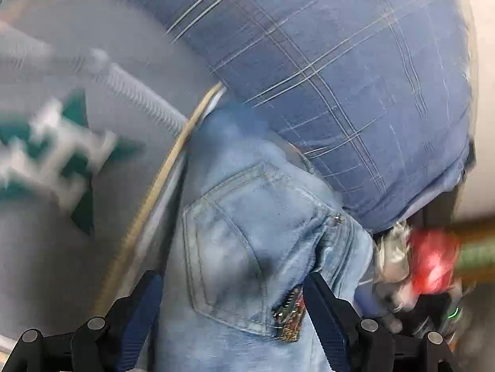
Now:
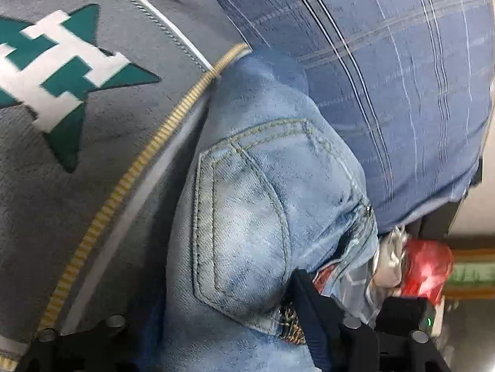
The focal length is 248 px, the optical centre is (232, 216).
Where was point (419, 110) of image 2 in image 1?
[395, 111]
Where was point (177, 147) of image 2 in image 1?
[167, 200]
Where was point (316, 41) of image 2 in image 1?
[283, 68]
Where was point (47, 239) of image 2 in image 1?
[80, 284]
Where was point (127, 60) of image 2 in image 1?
[115, 135]
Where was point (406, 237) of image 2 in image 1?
[409, 230]
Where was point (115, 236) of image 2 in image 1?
[129, 276]
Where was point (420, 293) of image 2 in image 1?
[430, 282]
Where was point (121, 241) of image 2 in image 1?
[134, 279]
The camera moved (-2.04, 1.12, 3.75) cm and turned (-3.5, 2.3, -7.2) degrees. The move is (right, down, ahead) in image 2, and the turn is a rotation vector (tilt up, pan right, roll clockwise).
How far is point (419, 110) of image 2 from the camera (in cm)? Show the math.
In image 1: (395, 111)
Lens distortion: too large to triangulate
Estimated depth ≈ 30.3 cm
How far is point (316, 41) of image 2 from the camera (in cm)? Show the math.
In image 1: (283, 68)
Lens distortion: too large to triangulate
Estimated depth ≈ 23.1 cm
